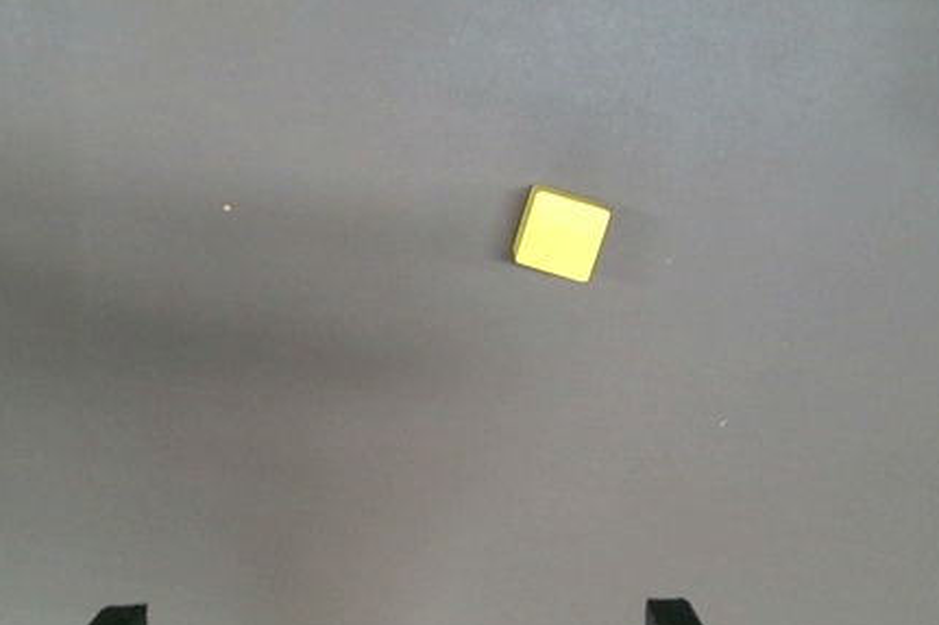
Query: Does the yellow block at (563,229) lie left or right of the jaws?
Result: right
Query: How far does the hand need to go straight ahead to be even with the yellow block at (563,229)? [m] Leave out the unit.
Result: 0.387
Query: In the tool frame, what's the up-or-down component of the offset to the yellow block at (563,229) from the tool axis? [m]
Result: 0.067 up
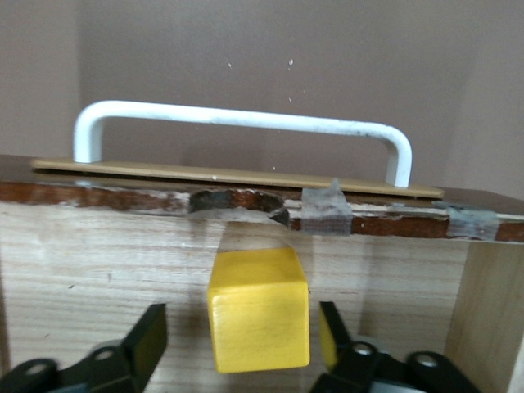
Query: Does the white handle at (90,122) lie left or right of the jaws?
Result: left
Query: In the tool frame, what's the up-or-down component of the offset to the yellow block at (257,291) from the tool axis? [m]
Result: 0.020 up
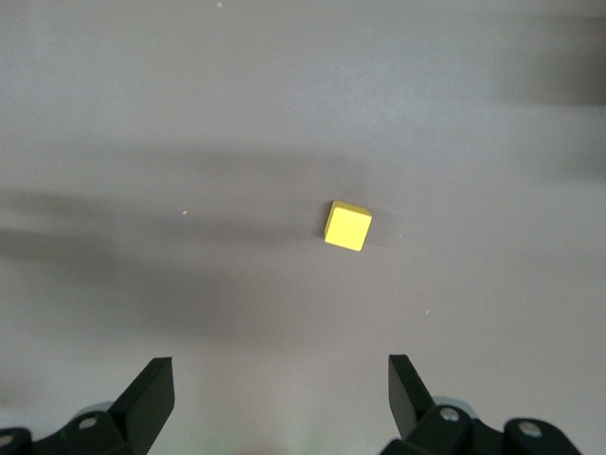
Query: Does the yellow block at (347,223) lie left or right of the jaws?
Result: right
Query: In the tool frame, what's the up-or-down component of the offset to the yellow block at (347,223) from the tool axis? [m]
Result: 0.031 up
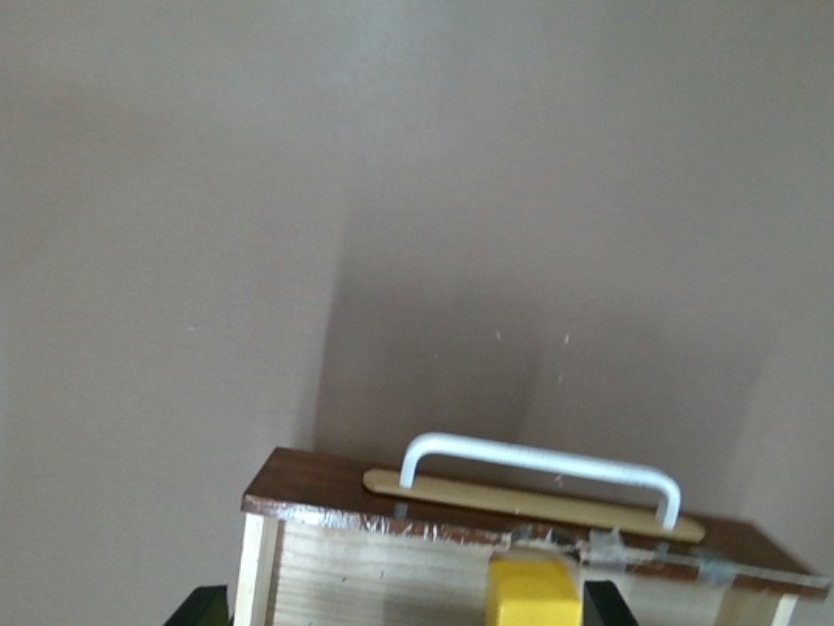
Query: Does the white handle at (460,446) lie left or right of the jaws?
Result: right
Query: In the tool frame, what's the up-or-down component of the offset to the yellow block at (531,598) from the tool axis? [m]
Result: 0.088 down
